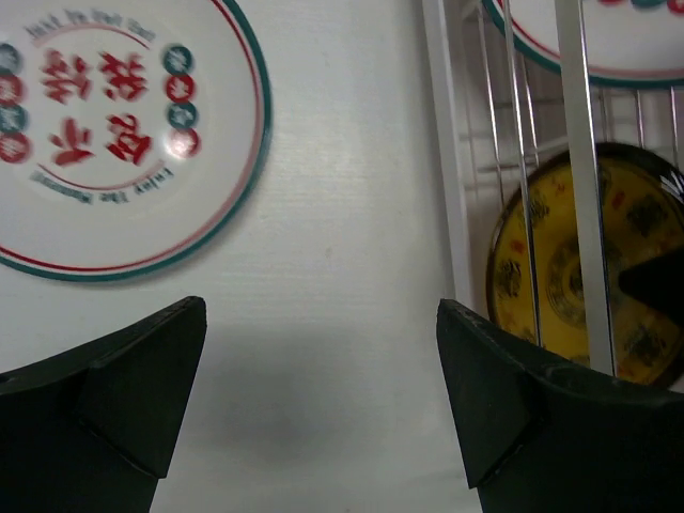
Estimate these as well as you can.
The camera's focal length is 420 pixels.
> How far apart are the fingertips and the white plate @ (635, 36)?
roughly 0.202 metres
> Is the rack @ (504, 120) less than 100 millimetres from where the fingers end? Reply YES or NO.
NO
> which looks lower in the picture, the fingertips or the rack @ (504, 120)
the fingertips
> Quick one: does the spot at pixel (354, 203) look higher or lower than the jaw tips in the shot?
higher
